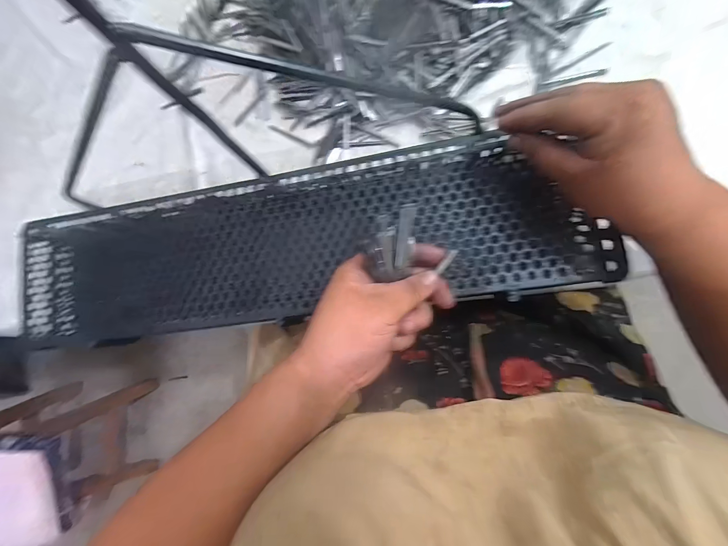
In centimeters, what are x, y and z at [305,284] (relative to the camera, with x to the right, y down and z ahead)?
(-5.6, 1.1, 29.2)

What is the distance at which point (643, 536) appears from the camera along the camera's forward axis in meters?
0.140

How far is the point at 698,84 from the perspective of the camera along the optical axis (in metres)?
0.323

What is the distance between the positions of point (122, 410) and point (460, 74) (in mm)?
1176

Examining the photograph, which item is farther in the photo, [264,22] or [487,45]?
[264,22]

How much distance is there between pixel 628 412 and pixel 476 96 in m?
0.331

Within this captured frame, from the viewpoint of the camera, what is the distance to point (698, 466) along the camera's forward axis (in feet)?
0.513

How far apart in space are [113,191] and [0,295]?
0.753 feet

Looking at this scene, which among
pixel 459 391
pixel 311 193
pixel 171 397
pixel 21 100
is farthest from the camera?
pixel 171 397

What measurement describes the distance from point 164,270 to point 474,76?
40.2 cm

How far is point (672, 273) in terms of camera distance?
0.722 feet

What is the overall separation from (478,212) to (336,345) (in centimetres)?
17.4

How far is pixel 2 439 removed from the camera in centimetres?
58.0

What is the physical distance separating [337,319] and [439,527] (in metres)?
0.126

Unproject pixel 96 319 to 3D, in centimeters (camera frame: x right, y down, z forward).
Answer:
(-29.4, 5.2, 33.6)

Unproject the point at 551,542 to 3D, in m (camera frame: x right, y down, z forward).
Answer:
(0.094, 0.134, 0.153)

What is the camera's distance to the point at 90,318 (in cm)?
34.3

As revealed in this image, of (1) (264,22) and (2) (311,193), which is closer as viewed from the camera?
(2) (311,193)

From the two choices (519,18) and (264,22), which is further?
(264,22)

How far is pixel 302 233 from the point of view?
0.302m

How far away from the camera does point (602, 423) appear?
192 mm

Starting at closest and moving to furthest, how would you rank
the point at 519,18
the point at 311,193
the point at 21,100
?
the point at 311,193, the point at 519,18, the point at 21,100

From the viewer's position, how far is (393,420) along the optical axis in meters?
0.221
